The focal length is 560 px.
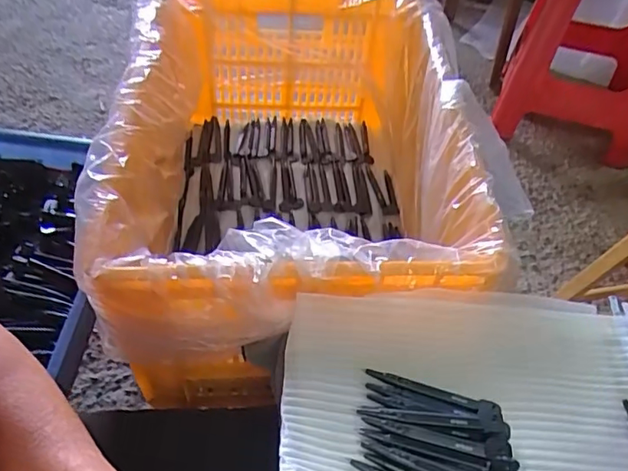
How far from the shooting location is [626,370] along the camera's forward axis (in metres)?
0.422

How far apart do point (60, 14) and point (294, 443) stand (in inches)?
58.09

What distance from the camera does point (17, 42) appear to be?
4.608 feet

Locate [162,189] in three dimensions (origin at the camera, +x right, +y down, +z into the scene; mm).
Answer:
(-161, -48, 590)

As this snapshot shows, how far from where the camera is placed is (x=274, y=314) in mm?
431

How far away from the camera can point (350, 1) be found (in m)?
0.704

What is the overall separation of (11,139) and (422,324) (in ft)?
2.089

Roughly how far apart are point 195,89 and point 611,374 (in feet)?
1.703

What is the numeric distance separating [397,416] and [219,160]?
50.1 cm

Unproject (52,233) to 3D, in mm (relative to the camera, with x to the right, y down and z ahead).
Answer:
(-330, -2, 694)

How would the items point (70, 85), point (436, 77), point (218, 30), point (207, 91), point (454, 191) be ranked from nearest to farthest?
point (454, 191) → point (436, 77) → point (218, 30) → point (207, 91) → point (70, 85)

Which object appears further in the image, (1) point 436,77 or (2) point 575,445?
(1) point 436,77

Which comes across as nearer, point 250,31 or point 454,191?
point 454,191

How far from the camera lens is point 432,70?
0.620 metres

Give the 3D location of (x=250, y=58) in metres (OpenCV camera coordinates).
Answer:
(-0.086, -0.238, 0.767)

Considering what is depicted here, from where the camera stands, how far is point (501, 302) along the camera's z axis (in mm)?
438

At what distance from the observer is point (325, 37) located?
0.724 m

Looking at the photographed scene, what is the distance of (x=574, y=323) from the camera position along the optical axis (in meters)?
0.440

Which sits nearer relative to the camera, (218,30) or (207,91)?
(218,30)

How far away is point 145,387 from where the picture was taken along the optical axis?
57.5 centimetres

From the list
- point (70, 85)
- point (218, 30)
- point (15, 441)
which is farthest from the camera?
point (70, 85)

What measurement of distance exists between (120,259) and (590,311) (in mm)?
373

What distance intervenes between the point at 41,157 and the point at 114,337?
1.327 ft
